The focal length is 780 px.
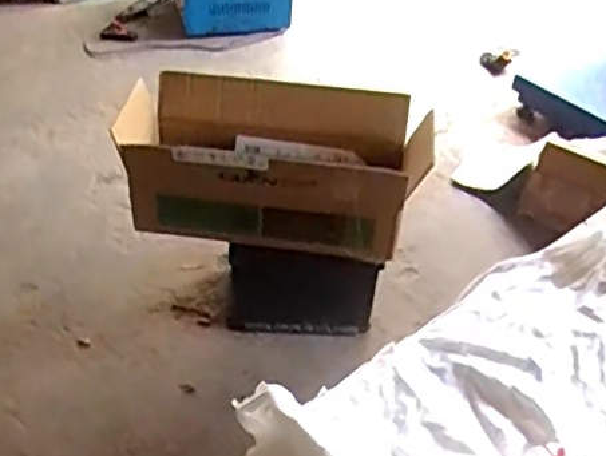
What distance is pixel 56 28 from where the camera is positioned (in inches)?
74.16

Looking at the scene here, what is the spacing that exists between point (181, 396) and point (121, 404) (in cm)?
8.9

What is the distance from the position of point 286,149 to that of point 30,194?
0.56m

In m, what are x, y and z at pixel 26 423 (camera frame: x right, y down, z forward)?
(-0.401, 0.283, 1.111)

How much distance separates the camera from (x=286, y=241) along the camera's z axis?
1140 mm

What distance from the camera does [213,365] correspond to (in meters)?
1.20

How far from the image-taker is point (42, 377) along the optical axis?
1168 millimetres

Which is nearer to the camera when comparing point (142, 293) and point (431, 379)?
point (431, 379)

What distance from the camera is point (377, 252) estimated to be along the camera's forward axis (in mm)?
1113

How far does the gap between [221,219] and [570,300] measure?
1.786 feet

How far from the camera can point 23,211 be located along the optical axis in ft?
4.70

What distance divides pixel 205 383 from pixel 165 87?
0.45 m

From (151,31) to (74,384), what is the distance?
100.8 cm

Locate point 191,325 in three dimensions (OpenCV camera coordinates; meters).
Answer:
(-0.181, 0.159, 1.265)

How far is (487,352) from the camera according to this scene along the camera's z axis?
66.6 cm

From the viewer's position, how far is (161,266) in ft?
4.42

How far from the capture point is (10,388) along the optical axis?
1.16 m

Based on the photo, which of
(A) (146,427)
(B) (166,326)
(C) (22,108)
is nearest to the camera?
(A) (146,427)

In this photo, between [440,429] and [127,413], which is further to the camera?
[127,413]

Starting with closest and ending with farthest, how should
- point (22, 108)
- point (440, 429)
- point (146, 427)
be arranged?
point (440, 429)
point (146, 427)
point (22, 108)

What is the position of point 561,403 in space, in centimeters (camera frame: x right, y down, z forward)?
(20.6, 14.0, 62.7)

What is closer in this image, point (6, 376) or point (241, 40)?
point (6, 376)

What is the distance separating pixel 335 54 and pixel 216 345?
35.59 inches
